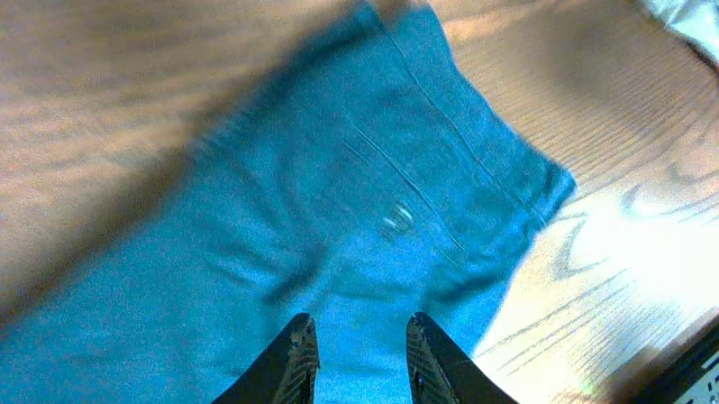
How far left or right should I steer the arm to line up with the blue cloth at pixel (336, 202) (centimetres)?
1.7cm to the left

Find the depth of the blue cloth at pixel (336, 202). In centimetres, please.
about 25.2cm

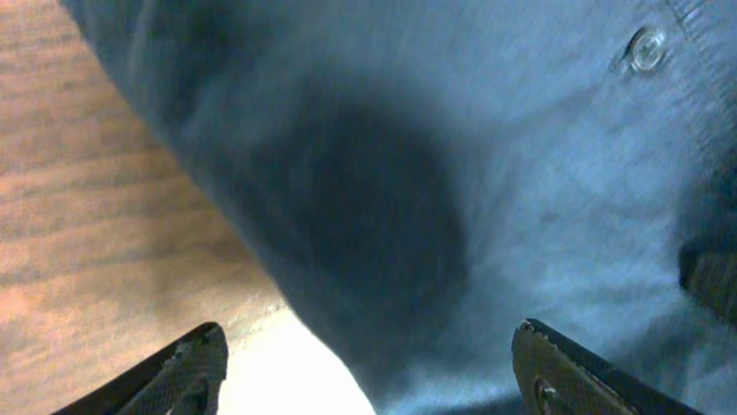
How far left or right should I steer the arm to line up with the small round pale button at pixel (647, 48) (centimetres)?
10.6cm to the right

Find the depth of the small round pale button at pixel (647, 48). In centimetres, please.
about 14.2cm

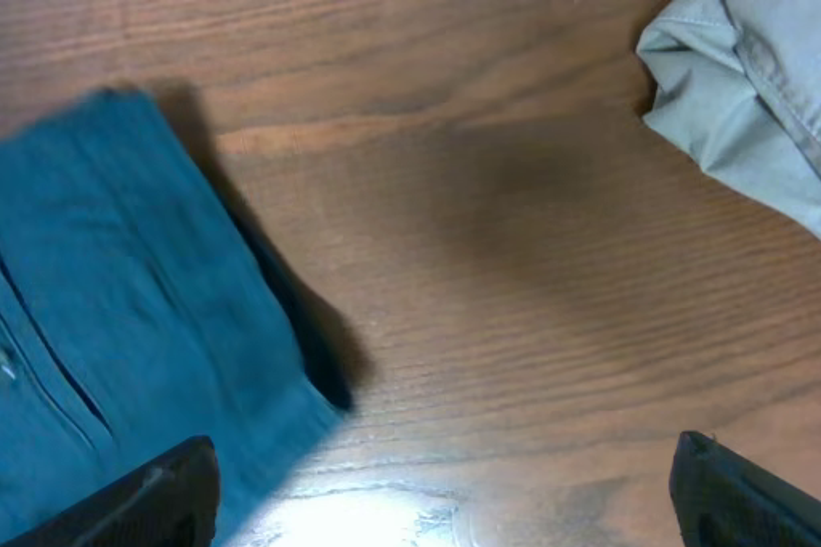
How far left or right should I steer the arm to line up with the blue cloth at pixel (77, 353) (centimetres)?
17.1cm to the left

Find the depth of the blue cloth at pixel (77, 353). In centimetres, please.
about 24.2cm

